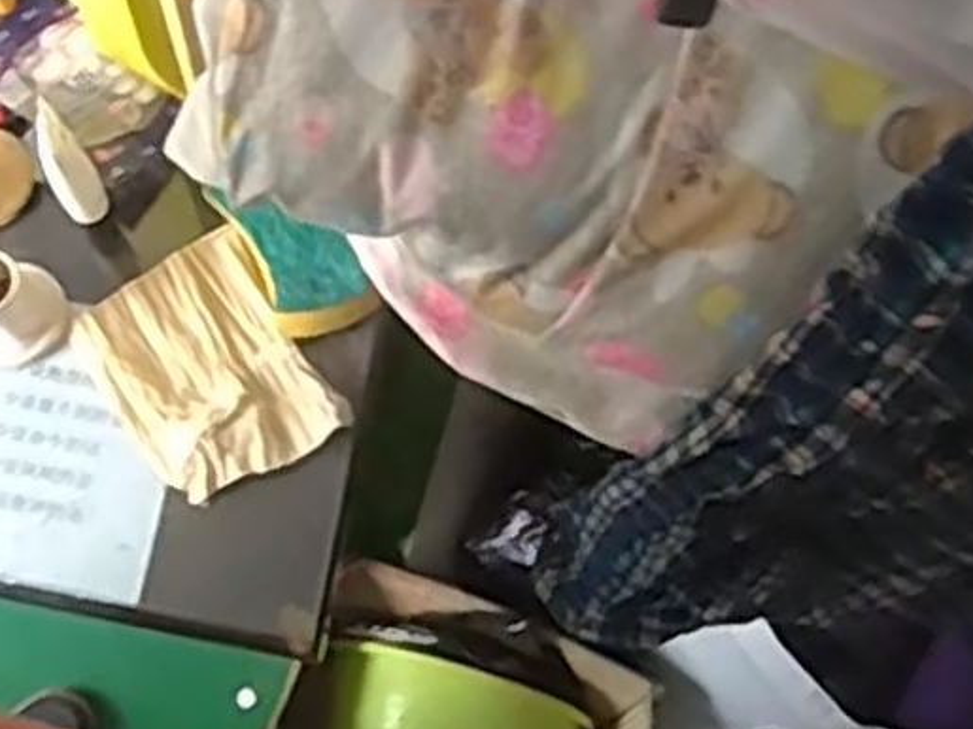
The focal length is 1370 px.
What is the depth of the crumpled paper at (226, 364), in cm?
67.1
